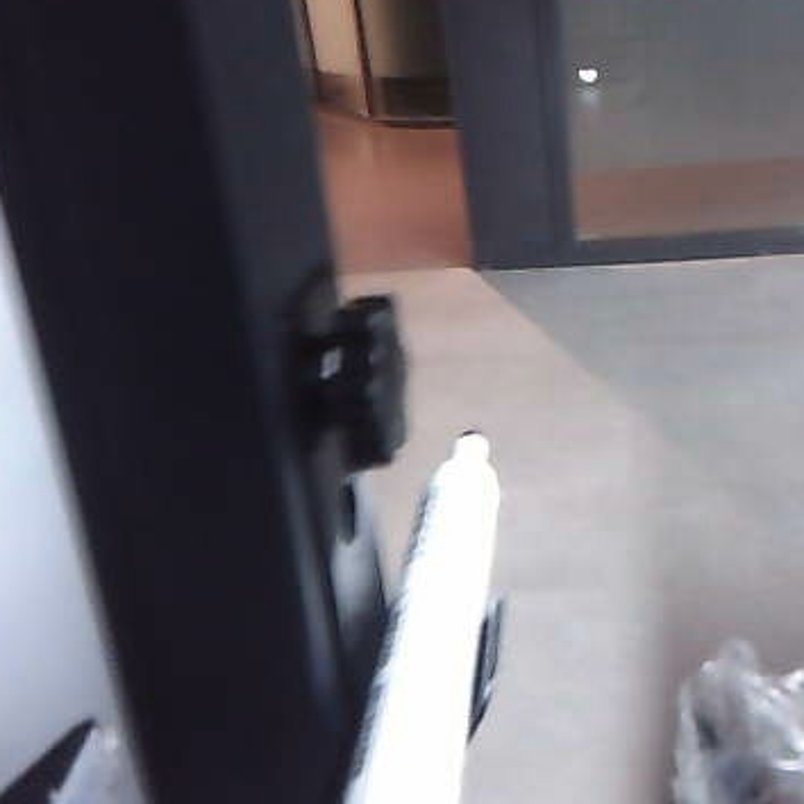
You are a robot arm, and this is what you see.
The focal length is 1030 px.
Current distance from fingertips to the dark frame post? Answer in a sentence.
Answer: The dark frame post is 0.052 m away.
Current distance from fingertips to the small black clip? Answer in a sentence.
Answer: The small black clip is 0.048 m away.
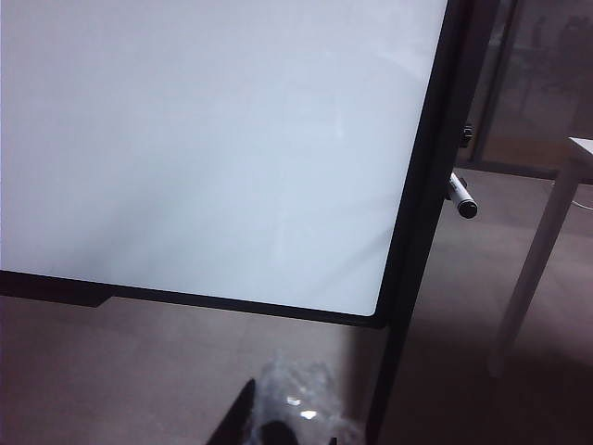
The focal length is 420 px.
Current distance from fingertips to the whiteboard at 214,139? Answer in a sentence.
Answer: The whiteboard at 214,139 is 0.344 m away.
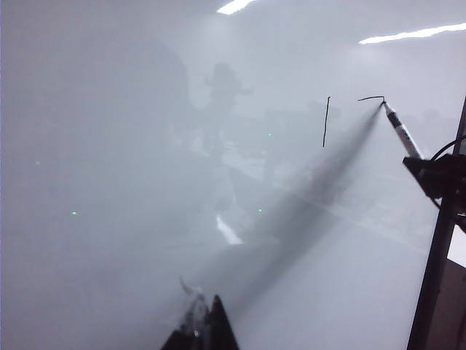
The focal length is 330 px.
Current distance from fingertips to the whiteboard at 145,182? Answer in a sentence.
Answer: The whiteboard at 145,182 is 0.309 m away.
